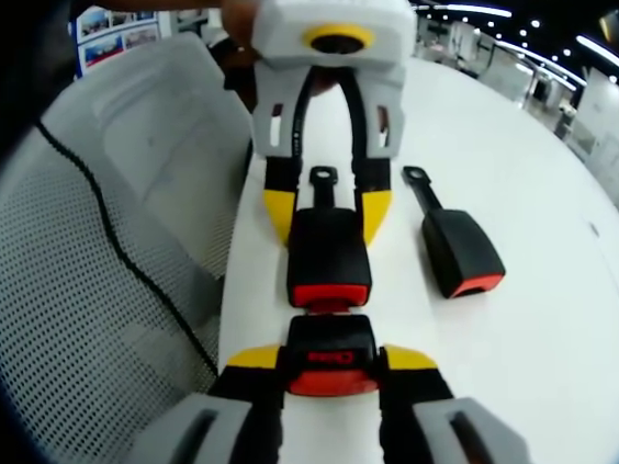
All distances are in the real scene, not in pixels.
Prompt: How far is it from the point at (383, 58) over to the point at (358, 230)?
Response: Approx. 11.2 cm.

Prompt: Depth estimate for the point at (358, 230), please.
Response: Approx. 15.4 cm.

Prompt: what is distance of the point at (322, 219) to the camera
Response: Approx. 16.0 cm.

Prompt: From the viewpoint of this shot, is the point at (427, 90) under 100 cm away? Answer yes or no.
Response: Yes.

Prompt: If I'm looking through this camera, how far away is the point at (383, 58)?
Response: Approx. 9.8 cm.

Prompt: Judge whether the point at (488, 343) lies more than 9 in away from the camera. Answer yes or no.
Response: No.

